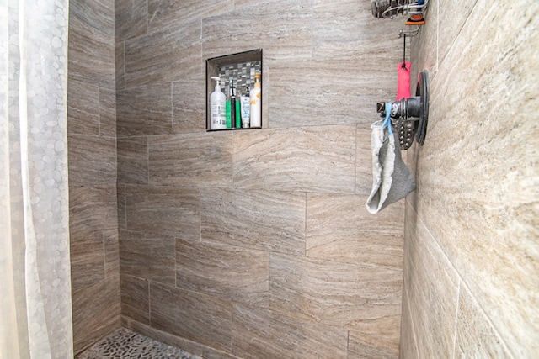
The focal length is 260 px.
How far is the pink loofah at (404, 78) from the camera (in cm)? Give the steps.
Edge pixels: (403, 62), (403, 98)
True size ~ 12.6 cm
Size in the image = 98 - 62 = 36 px
Depth = focal length * true size / size in the image = 260 * 12.6 / 36 = 91.0 cm
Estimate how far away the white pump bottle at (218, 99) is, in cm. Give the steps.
Edge pixels: (217, 76), (217, 129)
True size ~ 29.6 cm
Size in the image = 129 - 76 = 53 px
Depth = focal length * true size / size in the image = 260 * 29.6 / 53 = 145.2 cm
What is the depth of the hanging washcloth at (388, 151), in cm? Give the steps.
Edge pixels: (389, 102), (381, 210)
True size ~ 26.9 cm
Size in the image = sqrt((389 - 381)**2 + (210 - 102)**2) = 108 px
Depth = focal length * true size / size in the image = 260 * 26.9 / 108 = 64.8 cm
